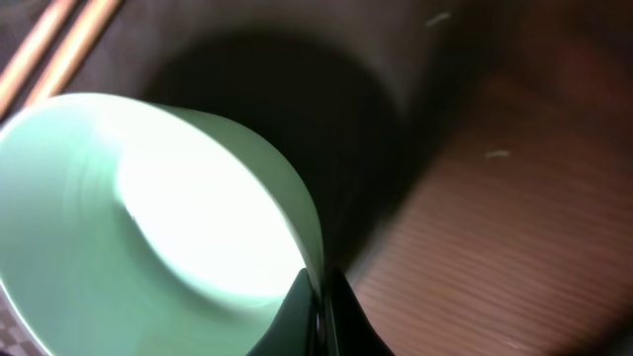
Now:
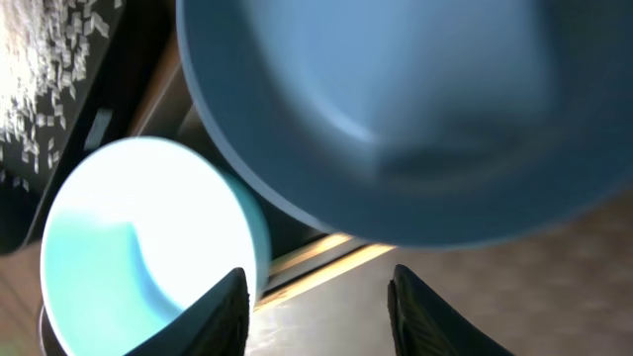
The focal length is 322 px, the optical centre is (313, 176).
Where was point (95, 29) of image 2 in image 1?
out of view
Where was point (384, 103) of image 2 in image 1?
out of view
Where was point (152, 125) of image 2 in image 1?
out of view
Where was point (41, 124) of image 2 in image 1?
out of view
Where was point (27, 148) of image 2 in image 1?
out of view
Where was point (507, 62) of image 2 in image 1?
out of view
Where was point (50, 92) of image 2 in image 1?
out of view
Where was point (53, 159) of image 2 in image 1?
out of view
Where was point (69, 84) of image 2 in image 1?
out of view
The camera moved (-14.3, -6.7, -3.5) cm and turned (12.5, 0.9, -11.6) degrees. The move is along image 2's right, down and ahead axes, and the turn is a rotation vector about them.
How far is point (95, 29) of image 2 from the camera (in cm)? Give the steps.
In image 1: out of view, so can't triangulate
Depth by eye ≈ 20.4 cm
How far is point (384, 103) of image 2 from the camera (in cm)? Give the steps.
In image 1: out of view, so can't triangulate
Depth by eye ≈ 17.3 cm
